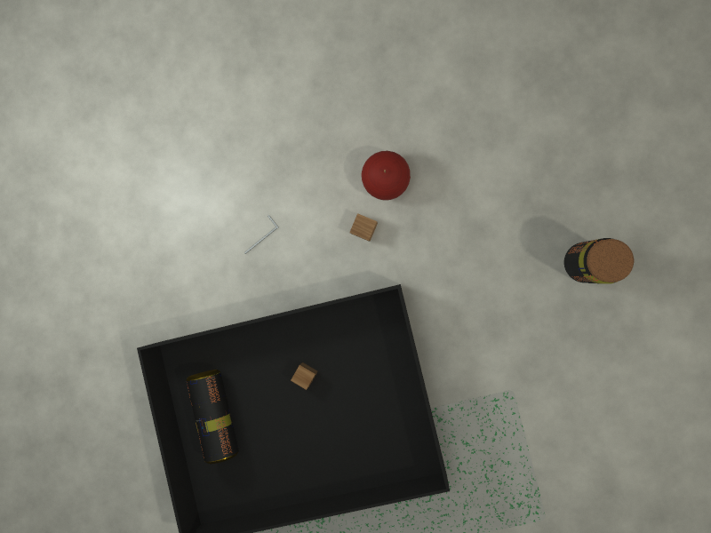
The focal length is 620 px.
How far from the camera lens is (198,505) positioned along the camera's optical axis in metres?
0.976

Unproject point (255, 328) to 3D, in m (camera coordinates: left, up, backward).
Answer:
(0.158, -0.097, -0.972)

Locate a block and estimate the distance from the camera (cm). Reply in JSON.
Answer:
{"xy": [363, 227], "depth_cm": 93.1}

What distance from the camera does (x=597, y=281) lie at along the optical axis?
2.702ft

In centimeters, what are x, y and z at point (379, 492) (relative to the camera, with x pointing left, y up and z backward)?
(-3.5, -33.9, -92.4)

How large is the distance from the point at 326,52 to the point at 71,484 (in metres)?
0.805

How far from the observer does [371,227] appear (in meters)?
0.929

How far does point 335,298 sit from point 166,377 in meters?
0.298

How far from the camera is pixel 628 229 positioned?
0.928 m

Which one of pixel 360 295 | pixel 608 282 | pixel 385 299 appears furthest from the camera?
pixel 385 299

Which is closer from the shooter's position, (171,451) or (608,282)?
(608,282)

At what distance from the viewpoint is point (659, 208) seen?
925mm

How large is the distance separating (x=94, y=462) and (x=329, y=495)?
1.259 ft

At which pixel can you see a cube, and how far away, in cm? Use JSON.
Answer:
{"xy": [304, 376], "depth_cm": 93.6}

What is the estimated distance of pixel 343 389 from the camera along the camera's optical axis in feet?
3.144

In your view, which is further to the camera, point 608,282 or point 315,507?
point 315,507

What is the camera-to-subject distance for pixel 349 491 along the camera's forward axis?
0.956 metres

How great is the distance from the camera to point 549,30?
3.090ft

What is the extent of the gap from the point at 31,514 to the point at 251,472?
0.373 metres

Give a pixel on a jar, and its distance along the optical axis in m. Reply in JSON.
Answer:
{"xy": [599, 261], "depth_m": 0.805}
